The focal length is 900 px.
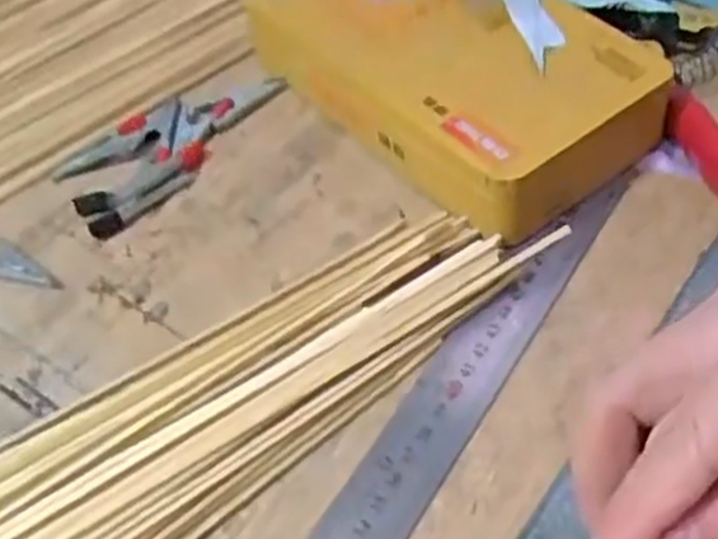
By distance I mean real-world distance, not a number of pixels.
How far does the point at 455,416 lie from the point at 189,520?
3.73 inches

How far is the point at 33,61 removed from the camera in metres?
0.47

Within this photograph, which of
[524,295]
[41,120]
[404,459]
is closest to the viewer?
[404,459]

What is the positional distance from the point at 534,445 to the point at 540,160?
109 mm

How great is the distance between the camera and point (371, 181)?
397mm

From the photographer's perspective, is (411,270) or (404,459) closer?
(404,459)

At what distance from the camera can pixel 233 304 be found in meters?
0.36

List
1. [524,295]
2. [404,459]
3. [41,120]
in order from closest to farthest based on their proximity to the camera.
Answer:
[404,459]
[524,295]
[41,120]

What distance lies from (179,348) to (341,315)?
2.40 inches

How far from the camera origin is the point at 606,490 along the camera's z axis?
0.22 meters

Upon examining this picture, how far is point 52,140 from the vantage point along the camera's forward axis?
434 mm

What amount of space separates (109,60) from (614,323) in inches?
11.01

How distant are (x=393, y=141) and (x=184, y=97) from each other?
110mm

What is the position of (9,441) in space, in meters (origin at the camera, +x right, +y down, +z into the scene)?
(-0.117, 0.060, 0.328)

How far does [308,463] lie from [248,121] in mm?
181

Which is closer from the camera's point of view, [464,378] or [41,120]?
[464,378]

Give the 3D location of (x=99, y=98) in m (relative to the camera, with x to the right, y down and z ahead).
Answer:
(-0.116, -0.078, 0.447)

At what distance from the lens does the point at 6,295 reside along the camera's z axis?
14.76 inches

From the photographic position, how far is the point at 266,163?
0.41m

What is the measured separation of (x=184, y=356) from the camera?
34.3 centimetres

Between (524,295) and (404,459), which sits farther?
(524,295)

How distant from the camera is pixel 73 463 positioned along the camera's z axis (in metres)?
0.31

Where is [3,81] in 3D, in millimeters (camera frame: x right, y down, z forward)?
(-162, -86, 460)
